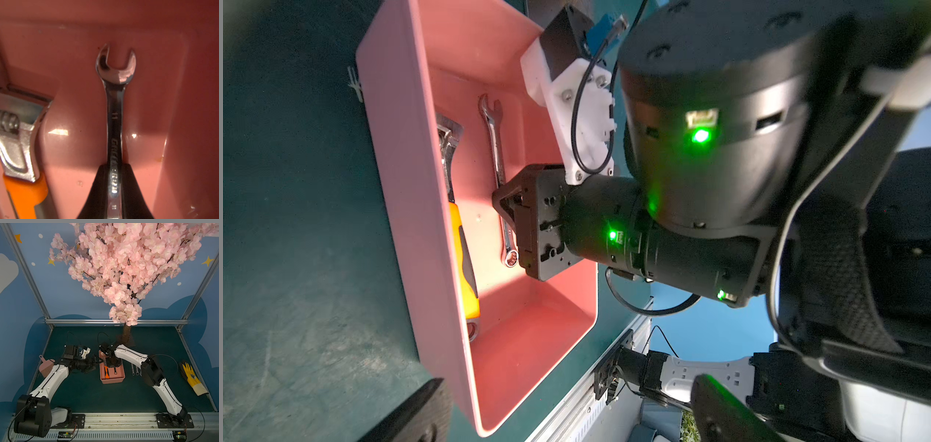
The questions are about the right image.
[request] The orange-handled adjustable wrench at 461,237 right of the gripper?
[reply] no
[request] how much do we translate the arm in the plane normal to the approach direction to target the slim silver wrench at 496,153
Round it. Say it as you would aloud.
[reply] left three inches, then up two inches
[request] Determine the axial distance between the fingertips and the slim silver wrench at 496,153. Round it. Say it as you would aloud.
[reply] seven inches
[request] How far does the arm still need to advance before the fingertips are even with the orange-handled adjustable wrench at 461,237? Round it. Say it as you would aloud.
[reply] four inches
